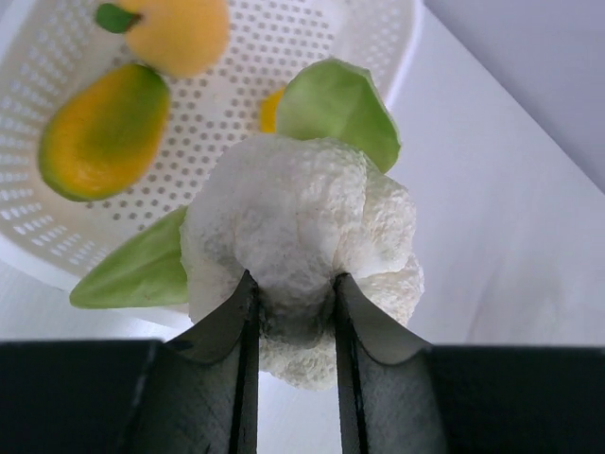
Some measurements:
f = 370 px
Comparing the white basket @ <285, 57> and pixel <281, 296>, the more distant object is the white basket @ <285, 57>.
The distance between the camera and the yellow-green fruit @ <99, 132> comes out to 0.241 m.
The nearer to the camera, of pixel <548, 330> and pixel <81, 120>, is pixel <81, 120>.
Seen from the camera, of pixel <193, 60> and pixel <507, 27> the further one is pixel <507, 27>.
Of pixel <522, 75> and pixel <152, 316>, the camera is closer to pixel <152, 316>.
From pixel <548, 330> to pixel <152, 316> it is 0.570 m.
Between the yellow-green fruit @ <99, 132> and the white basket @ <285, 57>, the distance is 0.194 m.
